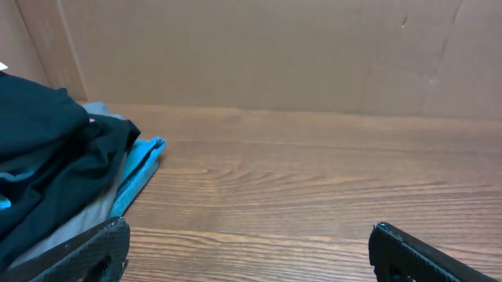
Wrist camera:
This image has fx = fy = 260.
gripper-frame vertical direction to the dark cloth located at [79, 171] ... down
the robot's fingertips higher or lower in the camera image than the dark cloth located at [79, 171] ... lower
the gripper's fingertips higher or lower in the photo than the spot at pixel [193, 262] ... higher
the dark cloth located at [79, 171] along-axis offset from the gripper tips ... 14 centimetres
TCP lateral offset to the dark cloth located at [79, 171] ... left: 17 centimetres
